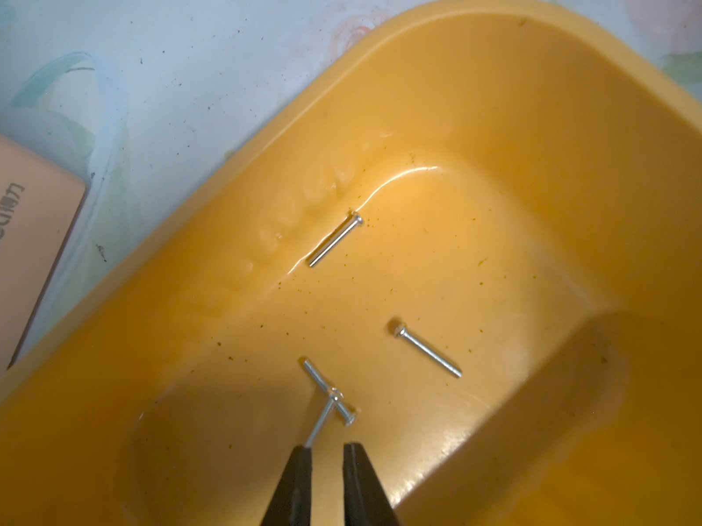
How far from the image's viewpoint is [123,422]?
0.126 meters

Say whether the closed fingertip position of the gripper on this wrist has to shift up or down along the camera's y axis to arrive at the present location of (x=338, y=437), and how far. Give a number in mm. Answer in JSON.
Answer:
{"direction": "down", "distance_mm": 19}

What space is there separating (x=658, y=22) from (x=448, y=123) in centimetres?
12.6

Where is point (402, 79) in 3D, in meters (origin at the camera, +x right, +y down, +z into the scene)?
(0.017, -0.058, 0.105)

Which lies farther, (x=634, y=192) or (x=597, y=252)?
(x=597, y=252)

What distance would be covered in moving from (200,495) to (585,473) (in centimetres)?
16.6

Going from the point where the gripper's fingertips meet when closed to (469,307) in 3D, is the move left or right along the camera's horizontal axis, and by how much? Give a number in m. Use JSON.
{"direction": "right", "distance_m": 0.060}

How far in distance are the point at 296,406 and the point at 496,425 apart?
3.47 inches

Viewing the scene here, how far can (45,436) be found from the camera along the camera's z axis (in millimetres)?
97

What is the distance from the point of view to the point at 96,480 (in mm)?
118

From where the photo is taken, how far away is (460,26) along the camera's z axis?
0.305ft

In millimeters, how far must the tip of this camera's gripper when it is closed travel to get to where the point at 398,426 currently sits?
49

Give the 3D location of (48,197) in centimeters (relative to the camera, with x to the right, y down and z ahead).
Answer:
(-14.3, -2.9, 13.0)

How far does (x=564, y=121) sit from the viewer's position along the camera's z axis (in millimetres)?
104

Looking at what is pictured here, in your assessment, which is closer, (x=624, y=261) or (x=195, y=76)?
(x=624, y=261)

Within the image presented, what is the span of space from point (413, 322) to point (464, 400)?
0.038m

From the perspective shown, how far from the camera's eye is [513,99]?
10.8 cm

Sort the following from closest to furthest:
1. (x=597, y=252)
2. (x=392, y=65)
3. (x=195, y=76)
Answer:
(x=392, y=65)
(x=597, y=252)
(x=195, y=76)

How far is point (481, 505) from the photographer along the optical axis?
0.408 ft

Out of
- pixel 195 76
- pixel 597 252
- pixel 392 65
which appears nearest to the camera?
pixel 392 65

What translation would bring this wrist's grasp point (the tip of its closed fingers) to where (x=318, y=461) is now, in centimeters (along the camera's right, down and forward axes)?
(-0.8, 2.9, 3.6)

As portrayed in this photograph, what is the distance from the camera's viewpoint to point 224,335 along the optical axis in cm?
13.8

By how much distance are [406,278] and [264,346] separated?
0.074 meters

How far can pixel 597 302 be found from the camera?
0.135m

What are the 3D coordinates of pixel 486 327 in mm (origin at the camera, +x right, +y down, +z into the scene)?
(60, 28, 136)

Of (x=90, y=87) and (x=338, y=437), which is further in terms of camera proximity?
(x=90, y=87)

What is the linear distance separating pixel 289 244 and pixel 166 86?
119 mm
